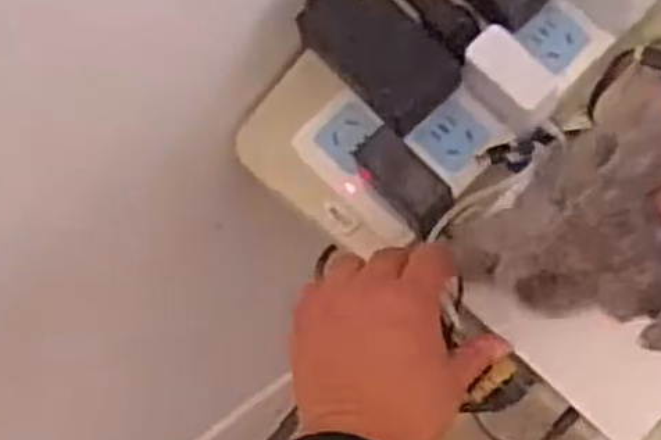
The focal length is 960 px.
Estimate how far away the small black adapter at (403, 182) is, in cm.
53.3
